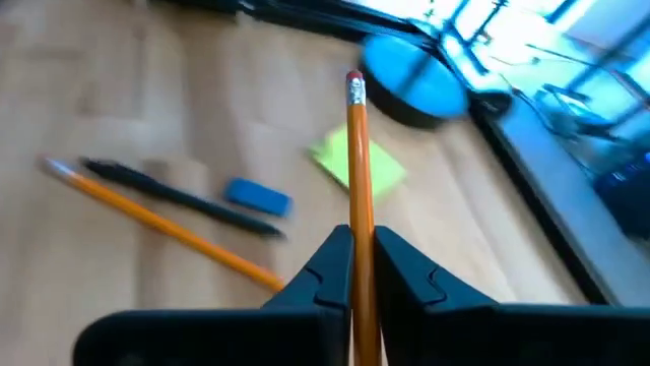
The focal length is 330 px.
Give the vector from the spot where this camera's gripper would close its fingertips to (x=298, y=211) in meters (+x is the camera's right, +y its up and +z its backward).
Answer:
(-0.038, -0.005, -0.161)

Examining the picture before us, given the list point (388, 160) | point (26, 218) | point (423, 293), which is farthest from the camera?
point (388, 160)

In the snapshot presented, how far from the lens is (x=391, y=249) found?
0.279ft

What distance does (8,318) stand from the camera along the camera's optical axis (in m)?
0.166

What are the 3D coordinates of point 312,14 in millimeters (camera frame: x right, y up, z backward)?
(-26, 225, -438)

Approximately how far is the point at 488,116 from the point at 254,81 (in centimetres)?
33.1

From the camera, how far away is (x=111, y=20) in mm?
310

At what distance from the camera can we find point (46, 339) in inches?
6.56

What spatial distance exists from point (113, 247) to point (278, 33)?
31.5cm

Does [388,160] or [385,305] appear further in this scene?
[388,160]

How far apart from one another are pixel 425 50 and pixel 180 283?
1.552 feet

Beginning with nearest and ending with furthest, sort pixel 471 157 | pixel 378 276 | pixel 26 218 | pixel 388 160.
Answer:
pixel 378 276, pixel 26 218, pixel 388 160, pixel 471 157

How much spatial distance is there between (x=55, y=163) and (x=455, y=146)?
0.397 meters

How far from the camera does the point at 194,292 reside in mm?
206

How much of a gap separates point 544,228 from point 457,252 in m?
0.151

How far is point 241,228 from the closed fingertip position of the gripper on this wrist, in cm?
15.5

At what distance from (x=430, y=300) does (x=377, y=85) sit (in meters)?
0.359

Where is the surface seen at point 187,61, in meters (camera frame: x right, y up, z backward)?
(-0.141, 0.119, -0.320)

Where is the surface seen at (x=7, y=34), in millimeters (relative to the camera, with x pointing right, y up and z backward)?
(-256, 117, -259)

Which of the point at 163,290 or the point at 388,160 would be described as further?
the point at 388,160

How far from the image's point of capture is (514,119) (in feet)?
1.656

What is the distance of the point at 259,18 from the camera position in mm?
409

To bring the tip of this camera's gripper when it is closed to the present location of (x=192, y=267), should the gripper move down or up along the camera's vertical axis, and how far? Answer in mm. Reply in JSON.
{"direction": "down", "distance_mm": 37}

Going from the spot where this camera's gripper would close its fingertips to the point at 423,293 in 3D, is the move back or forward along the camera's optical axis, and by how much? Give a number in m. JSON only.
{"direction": "back", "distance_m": 0.046}

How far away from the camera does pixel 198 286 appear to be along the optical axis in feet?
0.685

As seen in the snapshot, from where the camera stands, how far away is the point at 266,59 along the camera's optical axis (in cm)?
36.9

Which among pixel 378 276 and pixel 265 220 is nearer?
pixel 378 276
